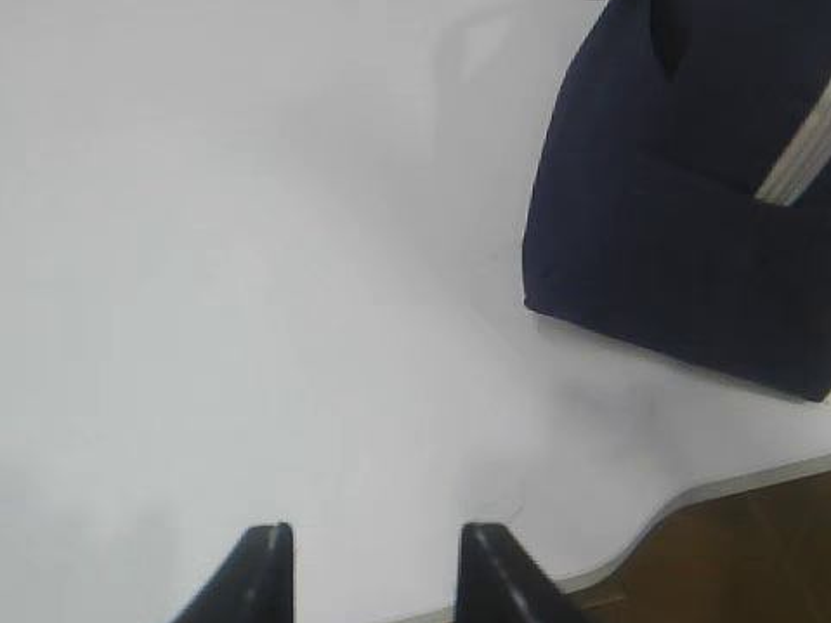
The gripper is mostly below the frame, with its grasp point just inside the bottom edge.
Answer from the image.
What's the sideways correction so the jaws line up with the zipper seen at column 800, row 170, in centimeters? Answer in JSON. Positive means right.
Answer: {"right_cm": 15.6}
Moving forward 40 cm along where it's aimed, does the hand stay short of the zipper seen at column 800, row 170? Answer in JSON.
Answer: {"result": false}
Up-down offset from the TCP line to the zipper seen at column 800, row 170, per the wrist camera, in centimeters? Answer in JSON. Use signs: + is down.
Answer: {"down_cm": -2.8}
